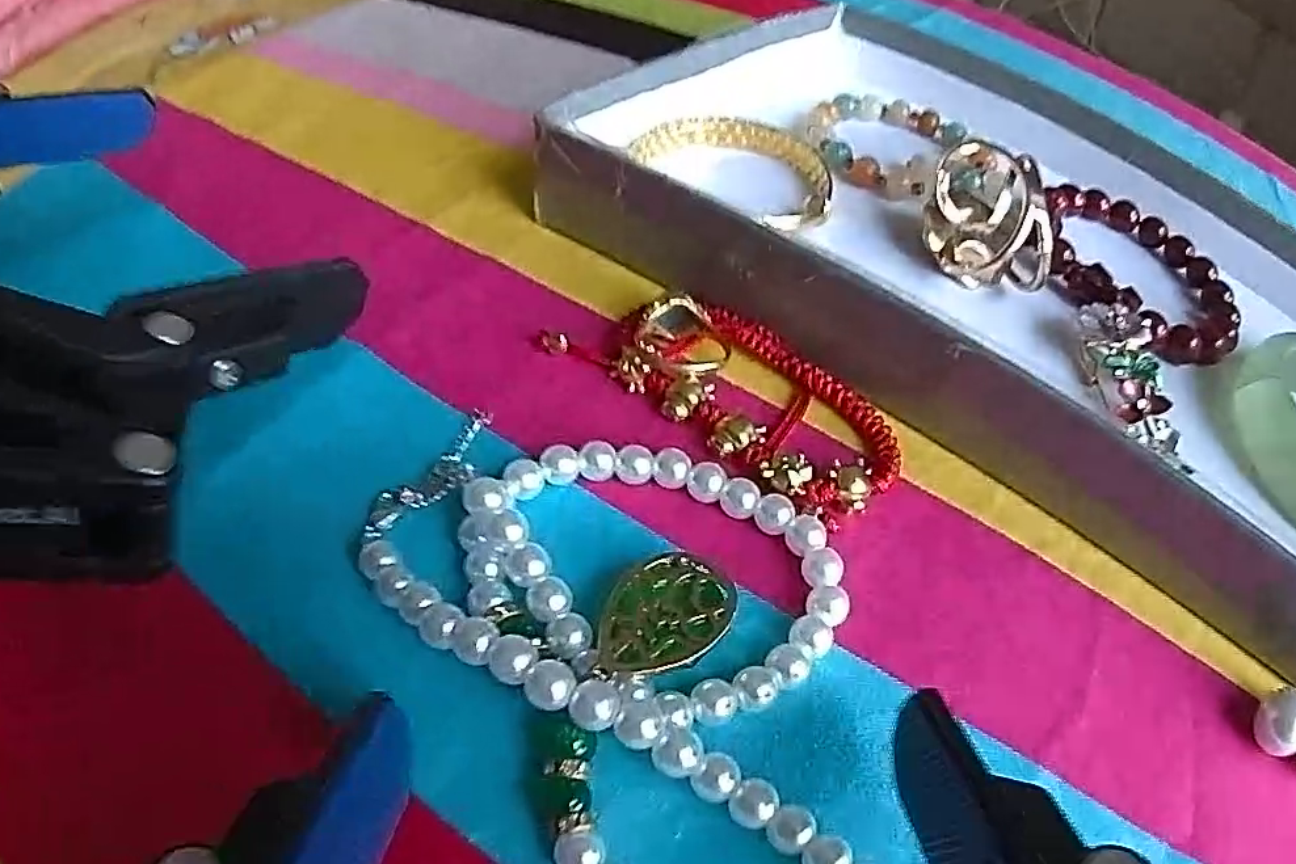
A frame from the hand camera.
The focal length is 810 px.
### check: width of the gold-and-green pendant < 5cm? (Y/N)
Y

